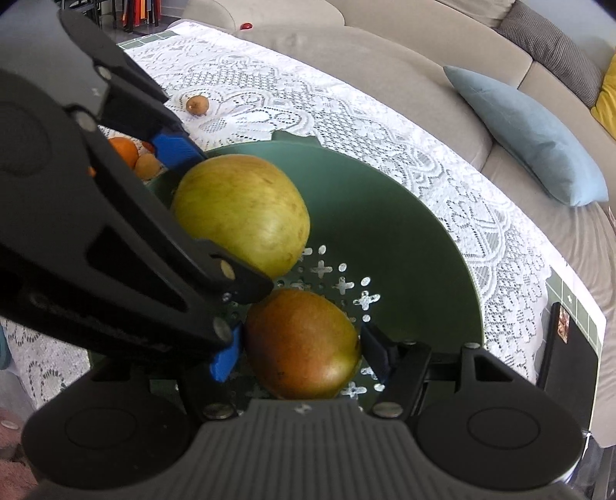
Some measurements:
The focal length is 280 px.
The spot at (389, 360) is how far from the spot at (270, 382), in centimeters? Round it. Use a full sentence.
The straight-line distance between the spot at (270, 382) and the spot at (389, 360) is 5 cm.
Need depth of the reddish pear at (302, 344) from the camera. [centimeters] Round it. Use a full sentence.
The reddish pear at (302, 344) lies at roughly 11 cm from the camera.
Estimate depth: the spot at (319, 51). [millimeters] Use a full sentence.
From where the picture was taken, the spot at (319, 51) is about 537 mm away.
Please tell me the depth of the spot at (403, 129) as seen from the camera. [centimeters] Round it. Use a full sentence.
In this image, the depth of the spot at (403, 129) is roughly 39 cm.
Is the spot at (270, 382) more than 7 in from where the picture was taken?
no
